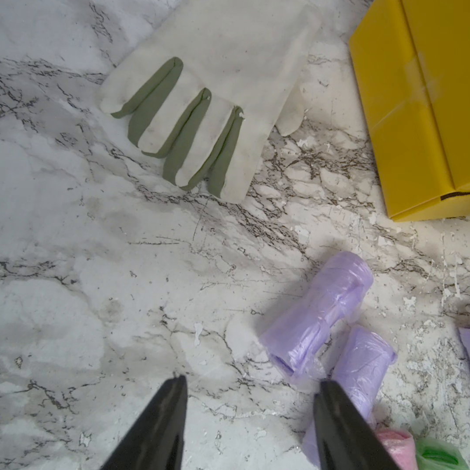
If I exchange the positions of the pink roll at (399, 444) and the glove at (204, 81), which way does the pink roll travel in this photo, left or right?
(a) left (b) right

a

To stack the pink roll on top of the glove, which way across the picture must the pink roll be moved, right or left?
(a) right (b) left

b

